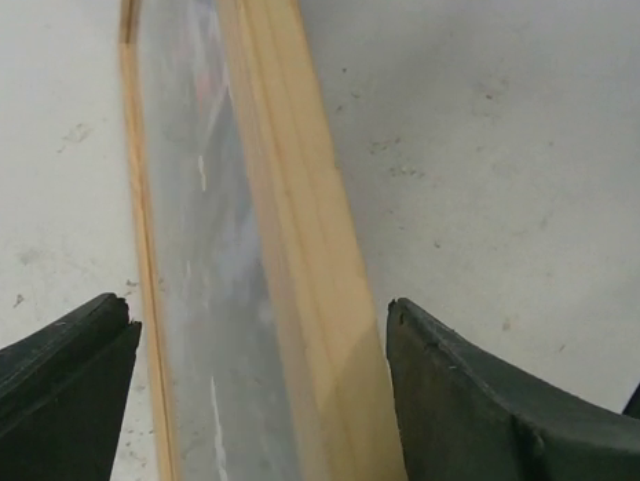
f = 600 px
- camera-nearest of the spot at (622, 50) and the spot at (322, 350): spot at (322, 350)
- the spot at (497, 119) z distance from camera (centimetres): 53.2
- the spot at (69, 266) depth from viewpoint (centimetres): 48.3
